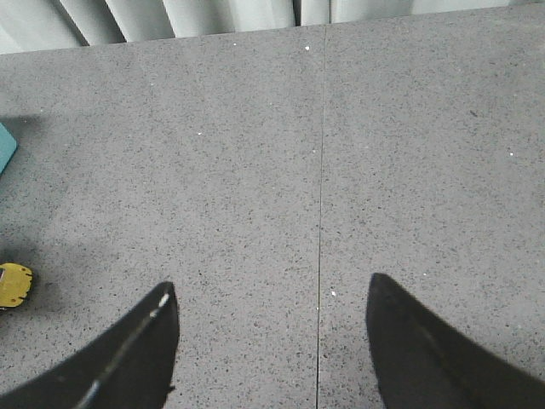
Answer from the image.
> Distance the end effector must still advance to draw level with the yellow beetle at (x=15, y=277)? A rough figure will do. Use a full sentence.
In the gripper's forward direction, the gap from the tips to the yellow beetle at (x=15, y=277) measures 11 inches.
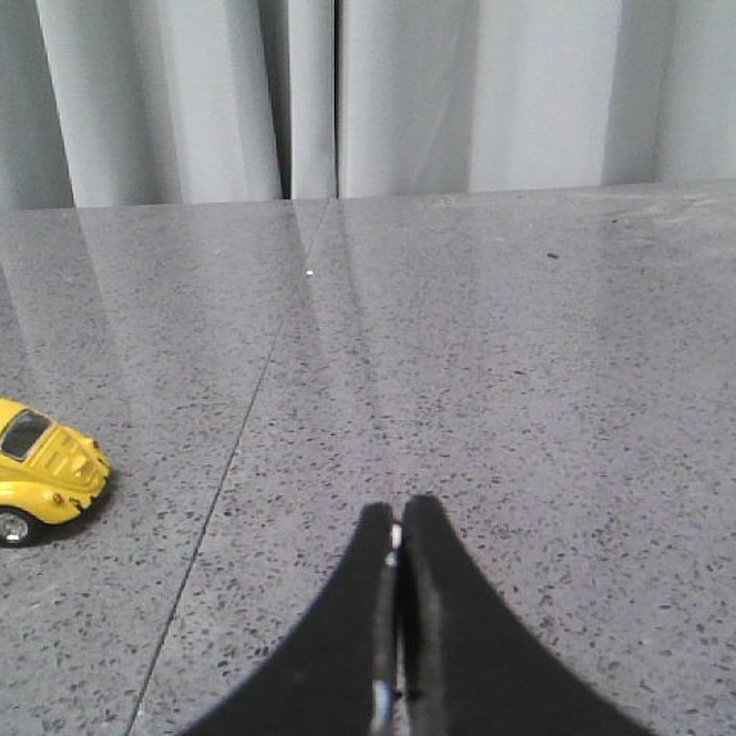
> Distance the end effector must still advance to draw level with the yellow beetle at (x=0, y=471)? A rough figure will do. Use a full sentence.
In the gripper's forward direction, the gap from the tips to the yellow beetle at (x=0, y=471) measures 5 inches.
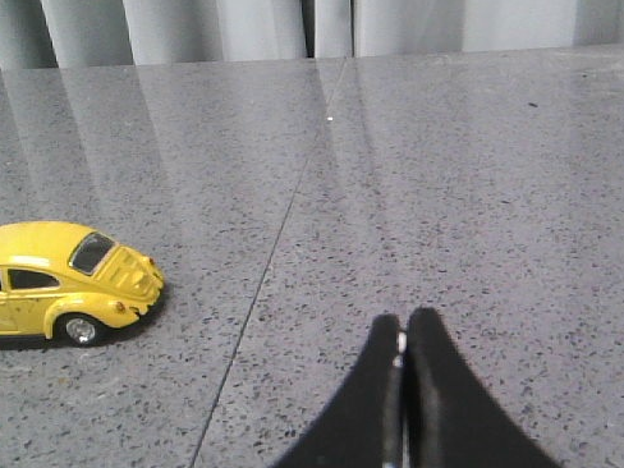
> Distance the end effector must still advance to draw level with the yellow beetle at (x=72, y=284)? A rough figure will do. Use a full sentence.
In the gripper's forward direction, the gap from the tips to the yellow beetle at (x=72, y=284) measures 5 inches.
